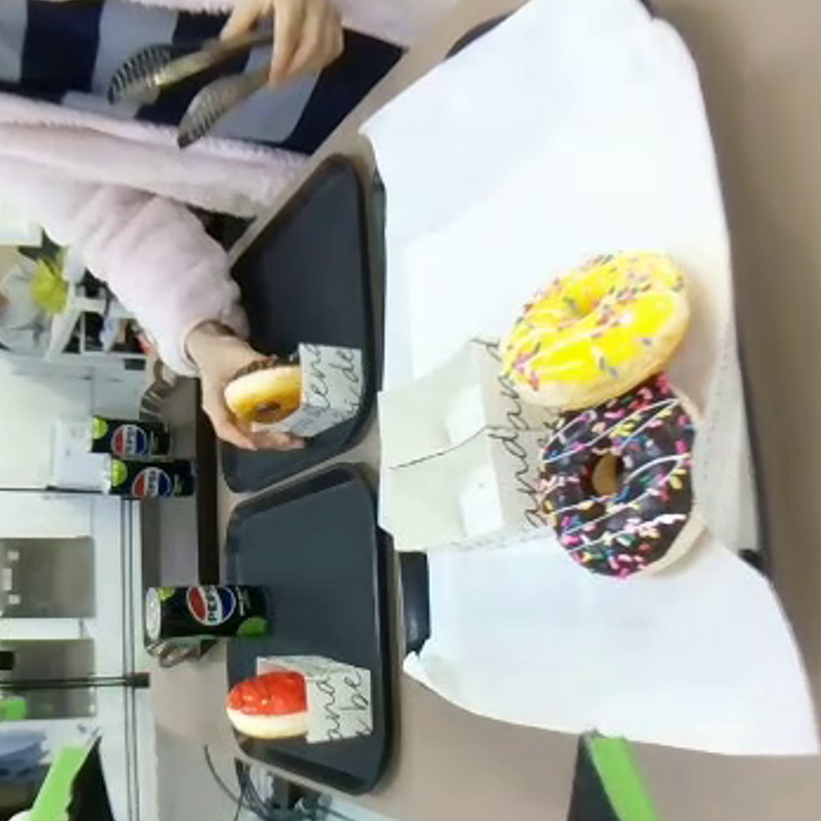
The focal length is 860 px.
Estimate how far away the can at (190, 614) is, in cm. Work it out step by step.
Real span ≈ 10.5 cm
Endpoints: (148, 617), (266, 609)
Apparent span = √((266 − 148)² + (617 − 609)²) = 118 px
Depth = focal length × real span ÷ apparent span = 860 × 10.5 ÷ 118 = 76.5 cm
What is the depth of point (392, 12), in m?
0.654
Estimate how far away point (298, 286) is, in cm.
73.3
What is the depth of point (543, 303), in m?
0.380
